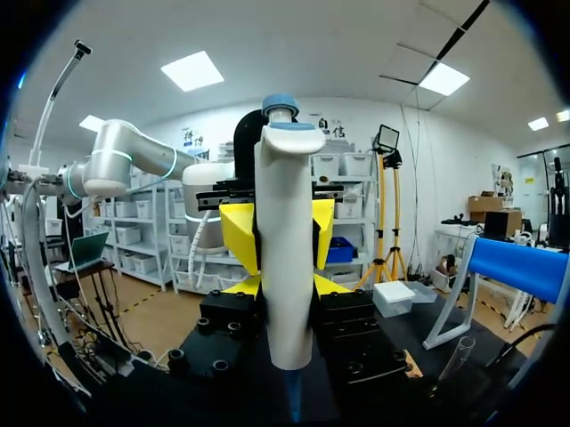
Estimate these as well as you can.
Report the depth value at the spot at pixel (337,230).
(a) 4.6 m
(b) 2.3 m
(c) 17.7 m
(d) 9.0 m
b
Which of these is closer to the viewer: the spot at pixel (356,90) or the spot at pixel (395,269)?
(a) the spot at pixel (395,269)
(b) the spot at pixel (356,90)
a
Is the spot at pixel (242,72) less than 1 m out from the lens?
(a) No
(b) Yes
a
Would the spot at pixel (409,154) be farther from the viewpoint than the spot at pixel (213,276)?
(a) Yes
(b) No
a
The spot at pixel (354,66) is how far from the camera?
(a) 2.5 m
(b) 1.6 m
b
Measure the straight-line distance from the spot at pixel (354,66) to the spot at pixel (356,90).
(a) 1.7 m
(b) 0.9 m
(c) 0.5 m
c
